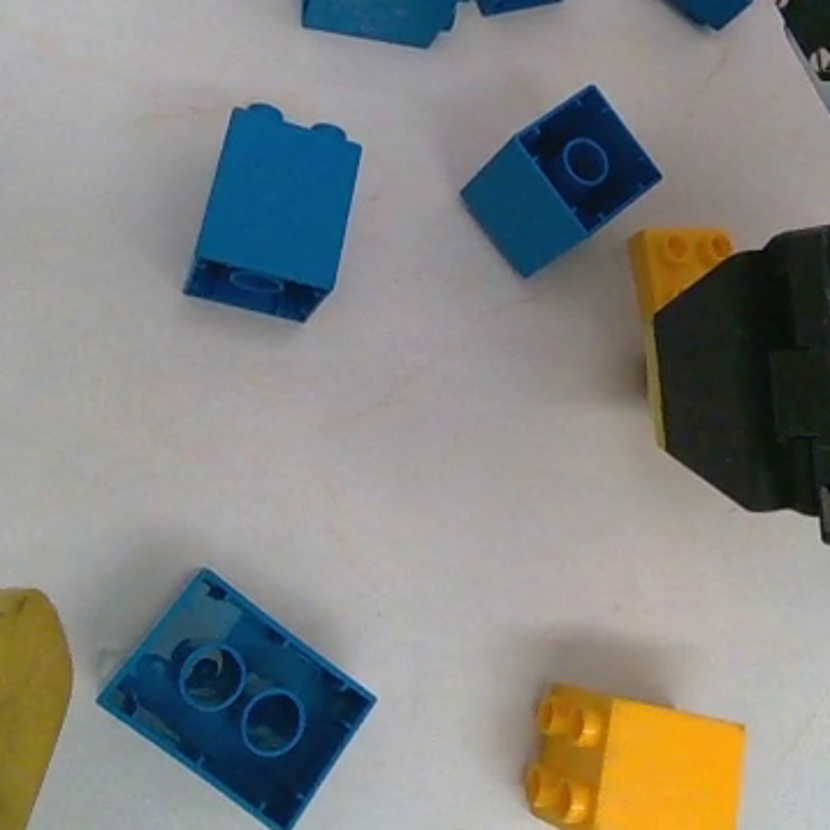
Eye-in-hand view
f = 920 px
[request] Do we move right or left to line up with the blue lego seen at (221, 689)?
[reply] left
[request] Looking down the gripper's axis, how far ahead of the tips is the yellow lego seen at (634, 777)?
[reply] 7.0 cm
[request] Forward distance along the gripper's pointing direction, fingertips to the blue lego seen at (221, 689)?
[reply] 6.4 cm
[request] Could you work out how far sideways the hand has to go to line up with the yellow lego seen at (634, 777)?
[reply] 2.8 cm to the right
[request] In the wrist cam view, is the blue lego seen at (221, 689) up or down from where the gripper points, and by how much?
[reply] 8.3 cm down
